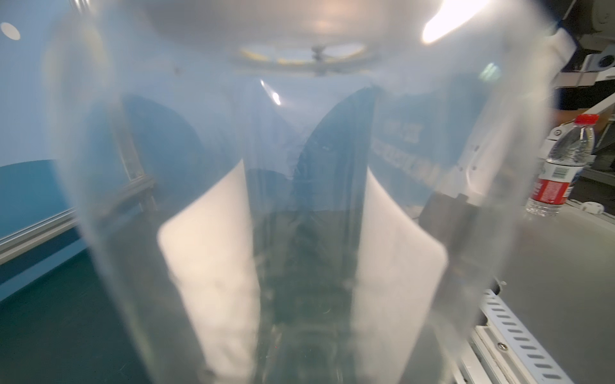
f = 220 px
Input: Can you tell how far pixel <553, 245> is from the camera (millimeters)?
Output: The distance from the camera to pixel <553, 245> is 456 mm.
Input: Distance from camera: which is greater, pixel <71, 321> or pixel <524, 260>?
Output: In this photo, of pixel <71, 321> and pixel <524, 260>, the more distant one is pixel <524, 260>.
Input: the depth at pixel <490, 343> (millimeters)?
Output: Looking through the camera, pixel <490, 343> is about 279 mm away.
